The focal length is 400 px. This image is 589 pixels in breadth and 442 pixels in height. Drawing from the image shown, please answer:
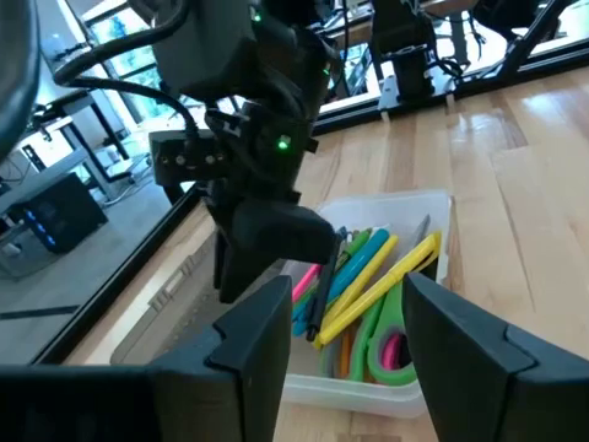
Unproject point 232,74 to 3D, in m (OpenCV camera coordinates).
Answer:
(-0.035, -0.082, 0.225)

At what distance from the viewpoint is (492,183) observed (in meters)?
0.41

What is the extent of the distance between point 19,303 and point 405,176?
119.48 inches

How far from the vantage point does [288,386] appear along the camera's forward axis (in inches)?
9.57

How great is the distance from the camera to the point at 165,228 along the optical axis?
0.61 meters

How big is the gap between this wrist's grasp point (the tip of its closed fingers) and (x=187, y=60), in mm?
182

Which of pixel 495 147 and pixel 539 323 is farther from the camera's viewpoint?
pixel 495 147

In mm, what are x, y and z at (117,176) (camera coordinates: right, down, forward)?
(-1724, -437, 3953)

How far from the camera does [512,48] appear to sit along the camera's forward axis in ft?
1.92

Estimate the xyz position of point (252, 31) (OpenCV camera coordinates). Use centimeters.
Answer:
(-2.3, -10.4, 22.0)

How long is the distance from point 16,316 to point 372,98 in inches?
108.63

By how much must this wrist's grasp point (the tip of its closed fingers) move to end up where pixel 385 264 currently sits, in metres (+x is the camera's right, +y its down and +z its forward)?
(0.066, 0.018, 0.240)

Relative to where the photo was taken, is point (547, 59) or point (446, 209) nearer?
point (446, 209)

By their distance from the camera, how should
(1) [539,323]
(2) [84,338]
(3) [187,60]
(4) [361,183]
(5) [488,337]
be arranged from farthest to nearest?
(4) [361,183], (2) [84,338], (1) [539,323], (3) [187,60], (5) [488,337]

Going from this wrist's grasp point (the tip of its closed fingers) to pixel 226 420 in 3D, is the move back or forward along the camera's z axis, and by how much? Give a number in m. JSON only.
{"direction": "back", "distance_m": 0.056}

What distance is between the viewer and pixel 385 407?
0.22 metres

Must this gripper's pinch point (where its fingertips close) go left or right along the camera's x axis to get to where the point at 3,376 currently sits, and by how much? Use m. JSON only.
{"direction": "left", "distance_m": 0.041}

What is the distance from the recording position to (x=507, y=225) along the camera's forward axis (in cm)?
34.5

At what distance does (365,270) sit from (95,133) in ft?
14.10

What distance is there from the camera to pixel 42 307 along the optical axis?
2525 millimetres

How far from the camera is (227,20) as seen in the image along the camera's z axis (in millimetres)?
210

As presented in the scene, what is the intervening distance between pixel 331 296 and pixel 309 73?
0.17 m

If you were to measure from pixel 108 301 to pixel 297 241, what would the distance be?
347 millimetres

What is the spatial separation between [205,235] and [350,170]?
22.2 centimetres

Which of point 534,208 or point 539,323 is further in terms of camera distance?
point 534,208

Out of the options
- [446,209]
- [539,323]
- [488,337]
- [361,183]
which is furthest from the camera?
[361,183]

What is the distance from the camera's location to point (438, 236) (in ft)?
1.04
